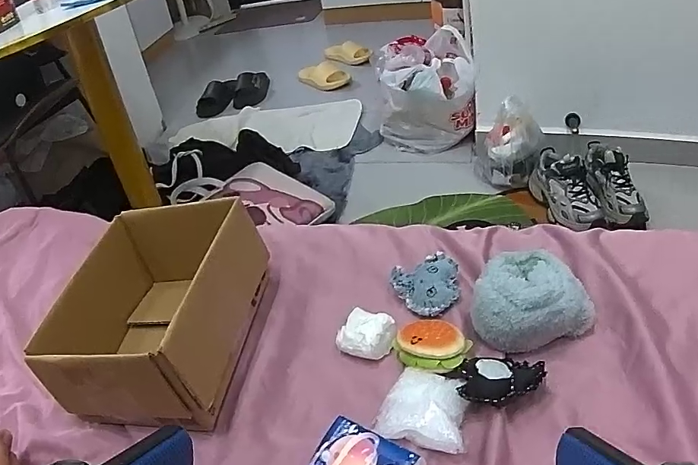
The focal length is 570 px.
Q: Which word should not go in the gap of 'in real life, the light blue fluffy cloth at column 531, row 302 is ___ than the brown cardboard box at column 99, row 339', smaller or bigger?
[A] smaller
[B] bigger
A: B
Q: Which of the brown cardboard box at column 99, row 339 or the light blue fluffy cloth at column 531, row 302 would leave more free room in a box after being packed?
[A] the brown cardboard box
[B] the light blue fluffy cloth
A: B
